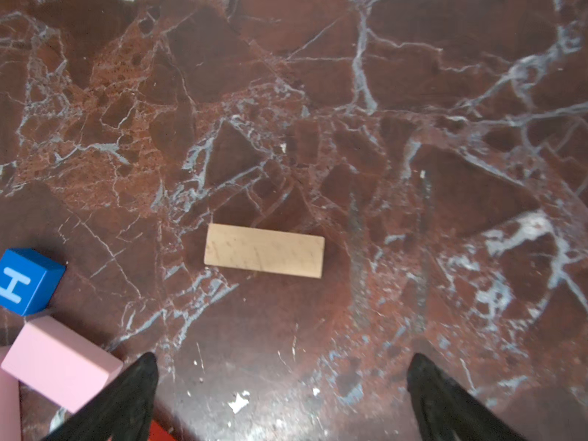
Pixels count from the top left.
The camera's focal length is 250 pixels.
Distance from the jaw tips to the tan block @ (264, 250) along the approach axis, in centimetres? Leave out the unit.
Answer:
7.5
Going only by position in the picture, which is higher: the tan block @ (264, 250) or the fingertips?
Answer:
the tan block @ (264, 250)
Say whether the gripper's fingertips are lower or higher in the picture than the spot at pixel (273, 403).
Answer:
higher
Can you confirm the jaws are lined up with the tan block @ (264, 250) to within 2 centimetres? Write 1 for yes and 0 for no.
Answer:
1
